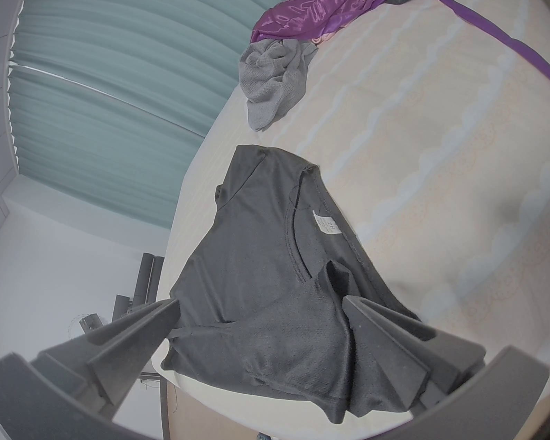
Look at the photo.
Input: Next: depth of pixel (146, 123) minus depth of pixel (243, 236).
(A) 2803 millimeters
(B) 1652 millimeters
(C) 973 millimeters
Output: (C)
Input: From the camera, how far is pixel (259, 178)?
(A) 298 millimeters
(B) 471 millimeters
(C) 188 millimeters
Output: (A)
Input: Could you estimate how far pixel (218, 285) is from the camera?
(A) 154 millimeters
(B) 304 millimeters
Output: (B)
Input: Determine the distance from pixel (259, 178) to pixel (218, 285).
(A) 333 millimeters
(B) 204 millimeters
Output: (B)
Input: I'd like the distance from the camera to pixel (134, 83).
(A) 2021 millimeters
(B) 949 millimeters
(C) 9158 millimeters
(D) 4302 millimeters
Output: (B)
